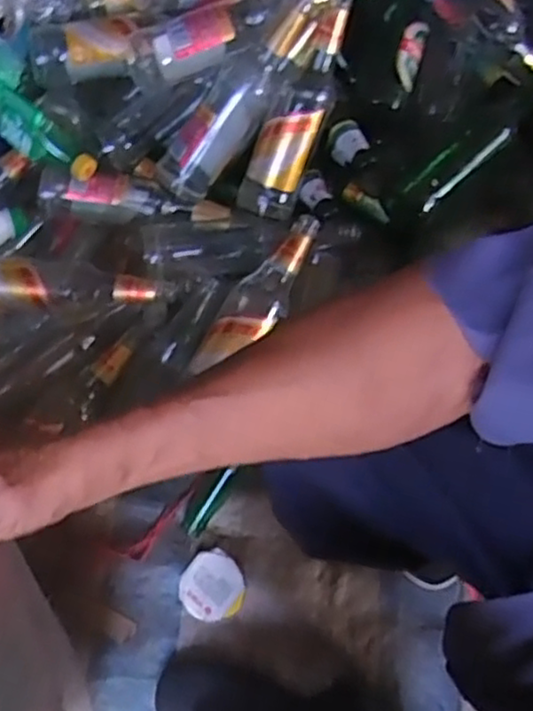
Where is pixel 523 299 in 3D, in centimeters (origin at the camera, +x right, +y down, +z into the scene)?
(10.4, -2.5, 30.5)

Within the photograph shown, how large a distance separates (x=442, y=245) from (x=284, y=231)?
21.3cm

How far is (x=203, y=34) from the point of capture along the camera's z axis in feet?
2.376

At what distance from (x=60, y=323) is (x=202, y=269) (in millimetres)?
186

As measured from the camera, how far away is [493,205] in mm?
906

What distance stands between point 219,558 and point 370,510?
0.387 meters

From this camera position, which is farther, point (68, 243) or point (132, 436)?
point (68, 243)

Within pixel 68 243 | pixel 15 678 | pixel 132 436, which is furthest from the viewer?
pixel 68 243

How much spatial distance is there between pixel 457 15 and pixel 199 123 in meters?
0.354

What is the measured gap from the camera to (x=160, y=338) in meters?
0.843

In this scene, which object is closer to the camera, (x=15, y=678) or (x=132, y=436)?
(x=132, y=436)

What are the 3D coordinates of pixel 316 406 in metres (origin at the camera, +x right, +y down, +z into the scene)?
(0.023, 0.025, 0.366)

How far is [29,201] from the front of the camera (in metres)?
0.895

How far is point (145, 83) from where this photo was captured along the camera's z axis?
756 mm

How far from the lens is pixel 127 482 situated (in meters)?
0.373

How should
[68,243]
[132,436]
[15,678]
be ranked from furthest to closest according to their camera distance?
[68,243], [15,678], [132,436]

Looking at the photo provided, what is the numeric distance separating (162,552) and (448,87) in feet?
2.276

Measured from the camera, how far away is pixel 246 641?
782 mm

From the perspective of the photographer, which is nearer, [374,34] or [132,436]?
[132,436]

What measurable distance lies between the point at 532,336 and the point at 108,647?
24.59 inches

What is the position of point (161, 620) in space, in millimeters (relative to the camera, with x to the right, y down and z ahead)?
(-120, 285, 779)

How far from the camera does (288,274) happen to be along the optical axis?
790mm

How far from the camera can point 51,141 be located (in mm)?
788
